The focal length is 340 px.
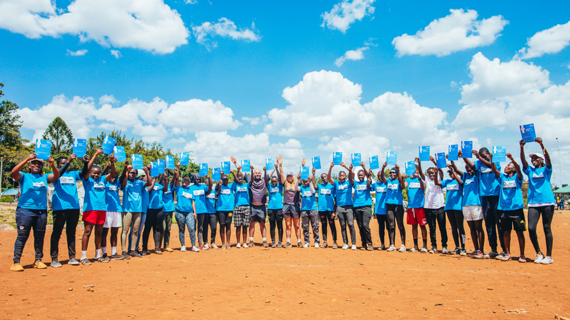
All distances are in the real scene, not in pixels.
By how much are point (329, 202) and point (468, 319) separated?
6.00m

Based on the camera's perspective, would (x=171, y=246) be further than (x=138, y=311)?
Yes

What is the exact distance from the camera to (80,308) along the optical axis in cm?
414

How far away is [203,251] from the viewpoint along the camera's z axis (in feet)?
29.5

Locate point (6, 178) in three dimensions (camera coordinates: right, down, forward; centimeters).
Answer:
(-3600, 234, 4378)

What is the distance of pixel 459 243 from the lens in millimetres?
8781

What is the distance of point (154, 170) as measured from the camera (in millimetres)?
8422

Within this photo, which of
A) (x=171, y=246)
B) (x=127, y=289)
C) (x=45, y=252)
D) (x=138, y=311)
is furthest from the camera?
(x=171, y=246)

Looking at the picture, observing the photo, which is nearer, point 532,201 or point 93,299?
point 93,299

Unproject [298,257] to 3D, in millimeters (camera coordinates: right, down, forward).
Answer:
(321, 2282, 7938)

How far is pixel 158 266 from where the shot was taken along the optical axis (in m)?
6.85

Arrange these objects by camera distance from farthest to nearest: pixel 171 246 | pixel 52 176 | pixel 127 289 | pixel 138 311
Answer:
pixel 171 246, pixel 52 176, pixel 127 289, pixel 138 311

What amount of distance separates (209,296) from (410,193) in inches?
241

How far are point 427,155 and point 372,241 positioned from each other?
4.51 metres

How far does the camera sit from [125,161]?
23.6 ft

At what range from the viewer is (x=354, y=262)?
282 inches

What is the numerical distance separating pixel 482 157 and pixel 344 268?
4094 millimetres

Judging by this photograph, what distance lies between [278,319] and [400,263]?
13.5 ft

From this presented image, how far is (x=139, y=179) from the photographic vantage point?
8258mm

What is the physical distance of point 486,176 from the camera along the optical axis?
767cm

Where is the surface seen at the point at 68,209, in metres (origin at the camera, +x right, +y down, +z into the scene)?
(-4.15, 0.95, 6.48)

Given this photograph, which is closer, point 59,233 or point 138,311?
point 138,311

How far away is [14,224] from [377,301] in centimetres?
1709
